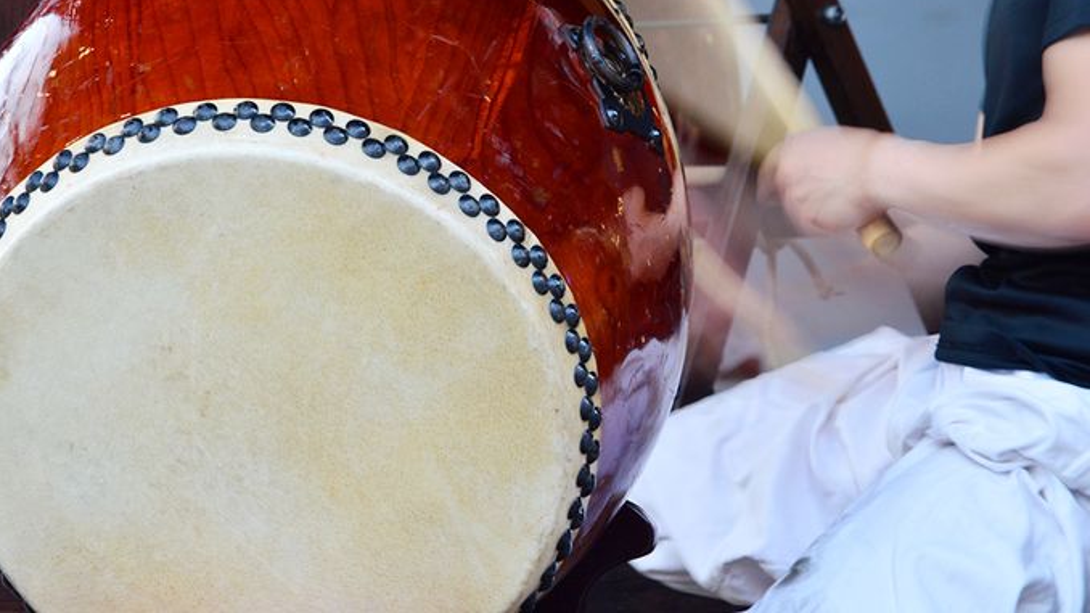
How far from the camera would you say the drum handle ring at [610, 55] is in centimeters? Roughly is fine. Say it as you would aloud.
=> two hundred eight centimetres
